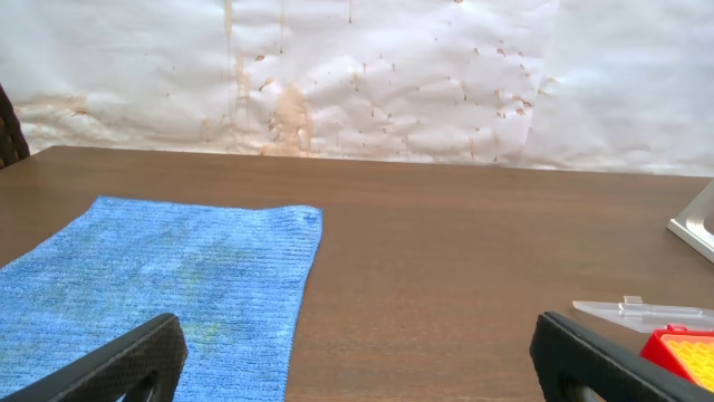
how far do I still have to push forward to be even with the cloth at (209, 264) Close to 22.6 cm.
Side offset from my fingertips to the cloth? Best guess: 16.1 cm to the left.
